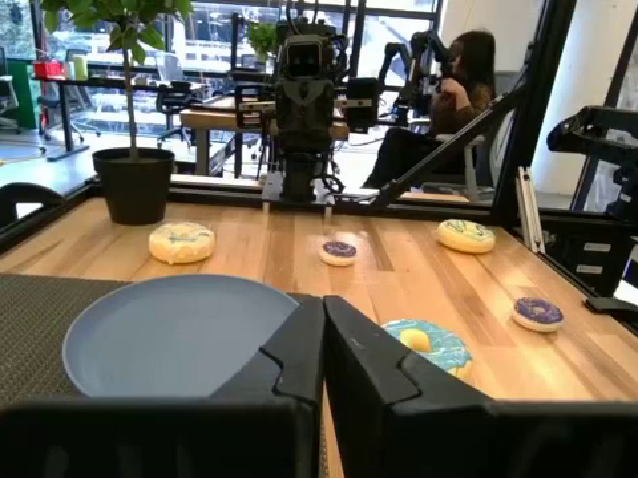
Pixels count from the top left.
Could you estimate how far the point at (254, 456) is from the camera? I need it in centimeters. ~3.5 centimeters
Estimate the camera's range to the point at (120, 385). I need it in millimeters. ~306 millimeters
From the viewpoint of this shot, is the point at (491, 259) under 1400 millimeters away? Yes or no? Yes
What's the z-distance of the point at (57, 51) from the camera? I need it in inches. ~156.4 inches
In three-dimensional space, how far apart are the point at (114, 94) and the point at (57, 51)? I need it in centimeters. ~67.1 centimeters
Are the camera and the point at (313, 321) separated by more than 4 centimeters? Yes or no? Yes
